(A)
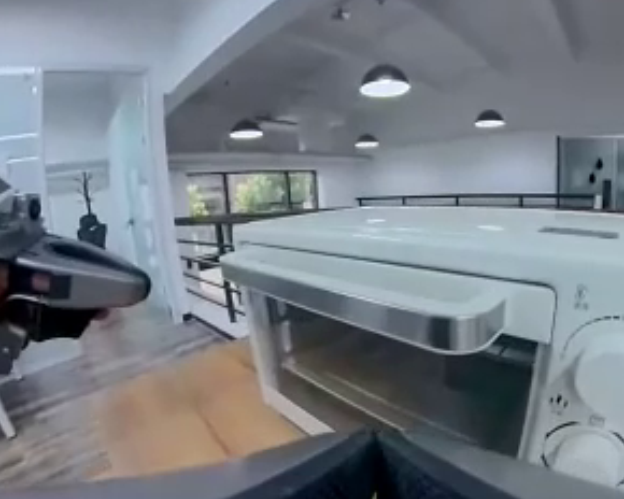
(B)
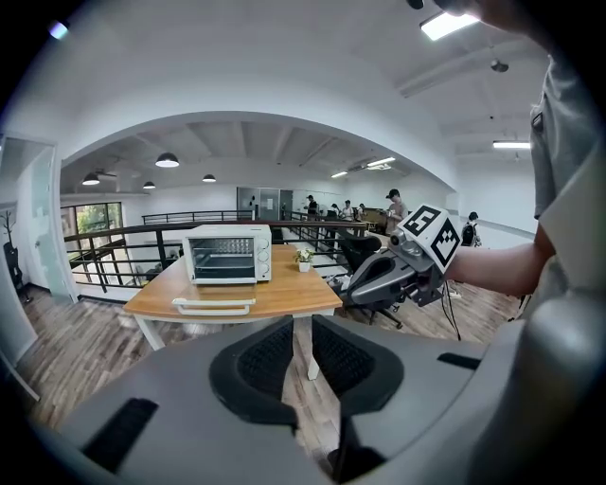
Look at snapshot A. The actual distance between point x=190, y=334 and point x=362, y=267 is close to 3.01 m.
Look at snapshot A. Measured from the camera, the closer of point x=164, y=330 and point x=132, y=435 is point x=132, y=435.
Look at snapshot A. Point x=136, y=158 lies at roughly 3.28 m from the camera.
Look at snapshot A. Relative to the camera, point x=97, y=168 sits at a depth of 4.30 m.
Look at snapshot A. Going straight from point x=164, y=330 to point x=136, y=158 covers 1.76 m.
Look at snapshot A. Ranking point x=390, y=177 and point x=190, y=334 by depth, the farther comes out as point x=390, y=177.
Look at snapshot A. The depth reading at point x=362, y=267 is 0.24 m.
